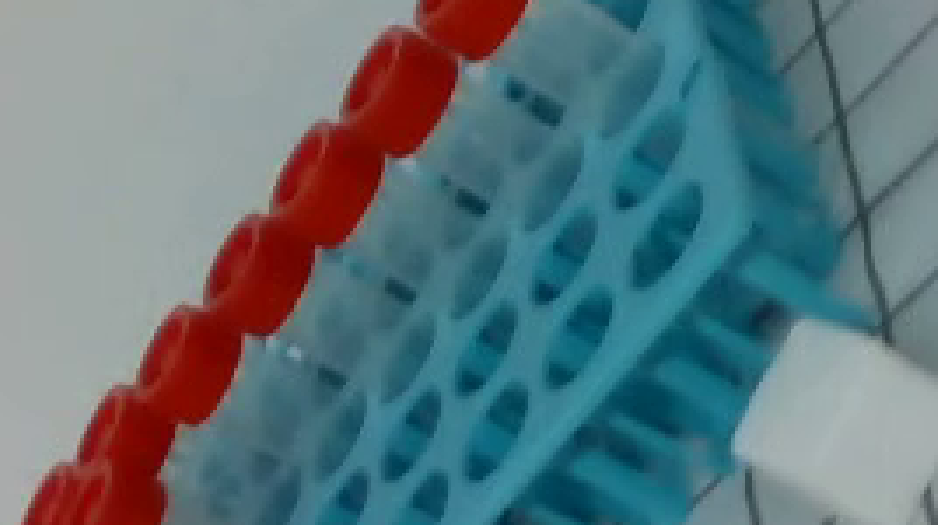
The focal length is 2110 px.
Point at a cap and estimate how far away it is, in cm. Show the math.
Pixel: (404, 78)
Edges: (368, 138), (432, 42)
Apparent size = sqrt((432 - 368)^2 + (138 - 42)^2) = 115 px
Real size: about 2.8 cm
Depth = focal length * real size / apparent size = 2110 * 2.8 / 115 = 51.4 cm
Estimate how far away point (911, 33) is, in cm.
52.1
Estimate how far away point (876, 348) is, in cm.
43.0
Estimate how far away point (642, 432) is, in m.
0.48
